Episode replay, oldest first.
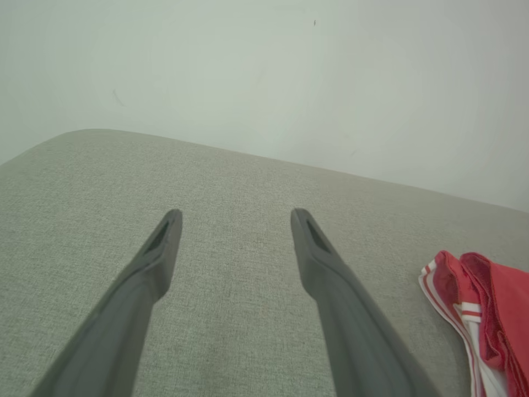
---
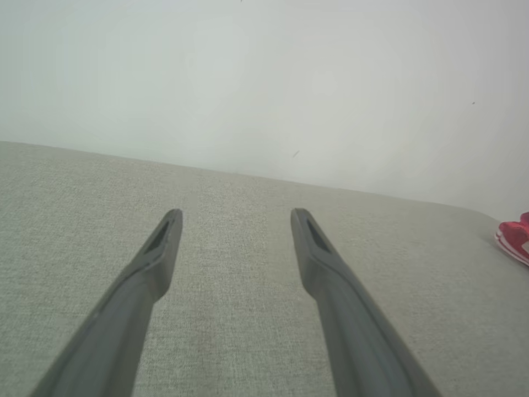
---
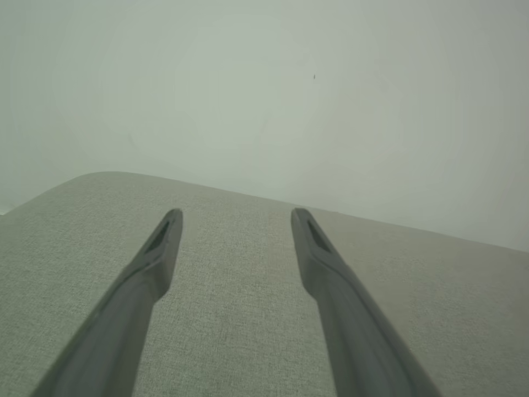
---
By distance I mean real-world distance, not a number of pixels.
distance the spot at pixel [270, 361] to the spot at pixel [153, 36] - 641 millimetres
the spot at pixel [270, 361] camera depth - 219 millimetres
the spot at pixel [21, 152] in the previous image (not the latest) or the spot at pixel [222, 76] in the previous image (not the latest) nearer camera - the spot at pixel [21, 152] in the previous image (not the latest)
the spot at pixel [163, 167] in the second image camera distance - 373 millimetres
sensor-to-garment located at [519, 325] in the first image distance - 223 millimetres
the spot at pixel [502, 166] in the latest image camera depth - 711 millimetres
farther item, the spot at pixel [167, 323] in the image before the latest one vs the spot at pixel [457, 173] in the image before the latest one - the spot at pixel [457, 173] in the image before the latest one
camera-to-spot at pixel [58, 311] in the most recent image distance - 209 millimetres
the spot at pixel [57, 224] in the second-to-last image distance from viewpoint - 208 millimetres
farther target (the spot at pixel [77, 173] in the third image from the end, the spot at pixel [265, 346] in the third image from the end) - the spot at pixel [77, 173] in the third image from the end
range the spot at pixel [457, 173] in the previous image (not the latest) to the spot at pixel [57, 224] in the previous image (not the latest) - 896 millimetres
